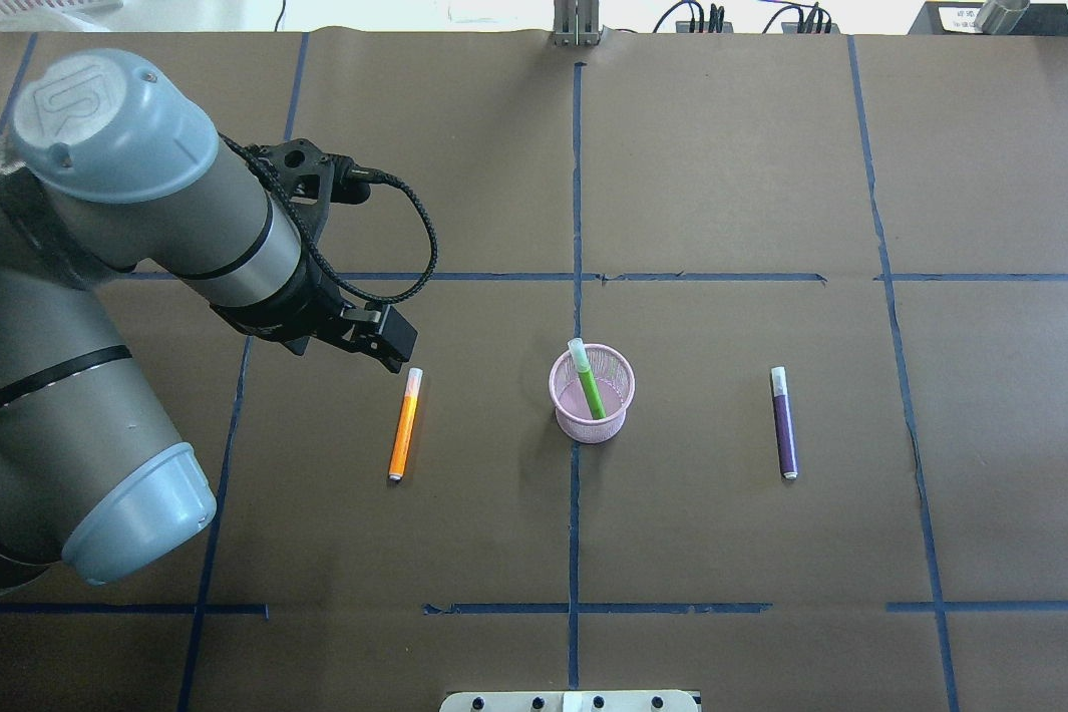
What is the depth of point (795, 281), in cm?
89.7
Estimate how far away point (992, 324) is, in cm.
88.2
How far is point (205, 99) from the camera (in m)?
0.988
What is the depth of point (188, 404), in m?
0.830
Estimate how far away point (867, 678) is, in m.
0.734
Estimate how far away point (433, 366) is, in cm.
85.7
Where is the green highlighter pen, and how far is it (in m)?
(577, 349), 0.754 m
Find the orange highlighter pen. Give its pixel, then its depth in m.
(413, 382), 0.841 m
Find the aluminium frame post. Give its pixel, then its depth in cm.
(576, 22), 99.2 cm
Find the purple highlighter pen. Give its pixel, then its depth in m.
(785, 429), 0.817 m
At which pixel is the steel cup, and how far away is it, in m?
(996, 17), 1.074 m
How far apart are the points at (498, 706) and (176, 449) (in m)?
0.460
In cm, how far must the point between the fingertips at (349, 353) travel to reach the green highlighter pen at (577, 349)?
23.8
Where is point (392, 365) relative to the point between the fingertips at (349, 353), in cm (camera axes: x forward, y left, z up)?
-2.5, -4.6, -1.1
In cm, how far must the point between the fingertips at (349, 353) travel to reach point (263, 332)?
13.8
